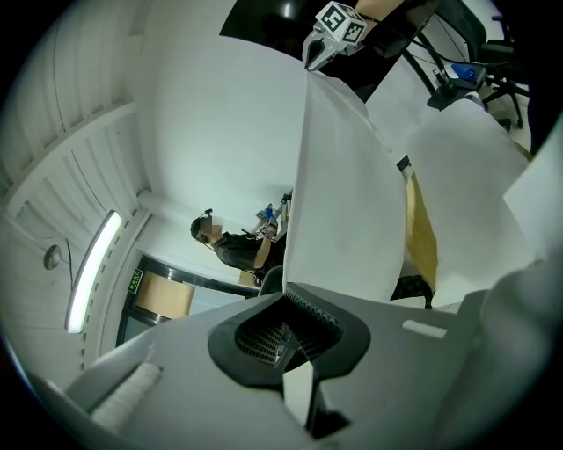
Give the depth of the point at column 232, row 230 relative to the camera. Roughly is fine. 6 ft.
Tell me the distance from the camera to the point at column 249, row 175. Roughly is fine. 4 ft.
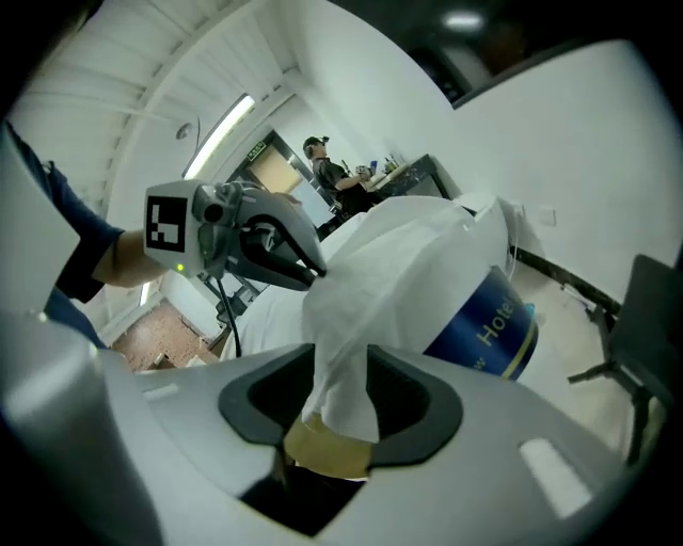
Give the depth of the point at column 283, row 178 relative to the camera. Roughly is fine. 8 ft.
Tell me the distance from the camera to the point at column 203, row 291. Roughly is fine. 10 ft.
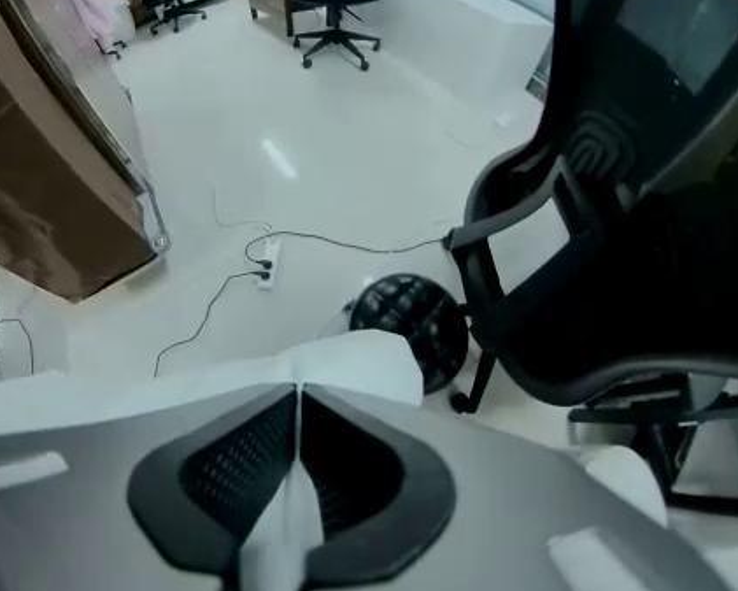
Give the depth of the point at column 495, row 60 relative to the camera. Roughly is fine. 4 ft.
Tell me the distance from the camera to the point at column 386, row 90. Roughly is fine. 4 ft.
